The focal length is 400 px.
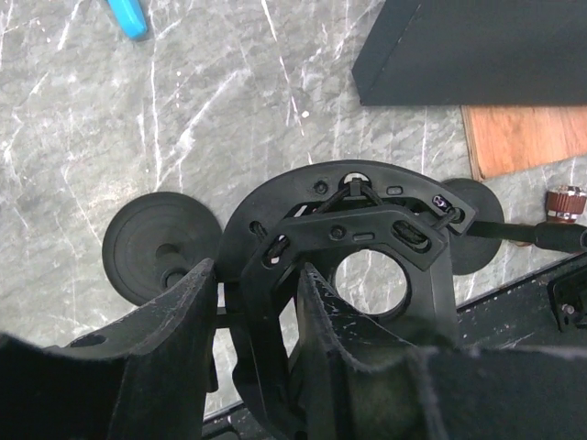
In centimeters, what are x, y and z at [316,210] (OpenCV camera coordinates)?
(0.8, -0.3, 13.3)

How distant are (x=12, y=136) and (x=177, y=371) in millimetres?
346

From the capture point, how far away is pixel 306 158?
40.4 cm

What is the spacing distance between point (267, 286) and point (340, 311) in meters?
0.04

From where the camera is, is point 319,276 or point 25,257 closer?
point 319,276

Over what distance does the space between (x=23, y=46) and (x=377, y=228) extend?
35.7 cm

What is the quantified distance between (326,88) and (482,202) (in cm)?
21.5

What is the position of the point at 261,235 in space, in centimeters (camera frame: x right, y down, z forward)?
(-1.1, 0.5, 13.5)

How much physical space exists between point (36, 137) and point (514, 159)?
0.50 metres

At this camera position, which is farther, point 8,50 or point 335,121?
point 335,121

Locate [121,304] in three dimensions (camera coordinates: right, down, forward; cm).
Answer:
(-15.9, 7.8, 35.8)

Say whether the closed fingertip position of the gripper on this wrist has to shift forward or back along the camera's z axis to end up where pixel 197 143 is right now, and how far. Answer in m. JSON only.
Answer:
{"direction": "forward", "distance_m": 0.223}

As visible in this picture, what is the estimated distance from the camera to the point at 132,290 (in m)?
0.35

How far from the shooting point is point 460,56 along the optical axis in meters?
0.35

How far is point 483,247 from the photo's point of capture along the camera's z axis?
0.45m

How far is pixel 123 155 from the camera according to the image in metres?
0.35

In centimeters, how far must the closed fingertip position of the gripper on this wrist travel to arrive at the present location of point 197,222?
22.8

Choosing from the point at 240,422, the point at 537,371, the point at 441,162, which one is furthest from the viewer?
the point at 441,162

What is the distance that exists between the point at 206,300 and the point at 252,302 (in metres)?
0.03

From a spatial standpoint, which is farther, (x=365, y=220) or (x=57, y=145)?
(x=57, y=145)

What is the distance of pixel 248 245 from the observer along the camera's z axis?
0.14 meters

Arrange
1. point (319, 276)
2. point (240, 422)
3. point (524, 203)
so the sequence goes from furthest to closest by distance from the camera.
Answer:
point (524, 203), point (240, 422), point (319, 276)

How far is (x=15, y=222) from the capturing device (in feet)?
1.08

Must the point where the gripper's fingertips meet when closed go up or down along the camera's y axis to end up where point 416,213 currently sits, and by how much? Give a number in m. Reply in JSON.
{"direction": "up", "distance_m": 0.021}

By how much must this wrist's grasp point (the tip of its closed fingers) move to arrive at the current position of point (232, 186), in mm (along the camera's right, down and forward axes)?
(-46, -51, 234)

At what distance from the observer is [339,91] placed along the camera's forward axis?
1.352 feet

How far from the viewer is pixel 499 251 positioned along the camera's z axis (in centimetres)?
48.2
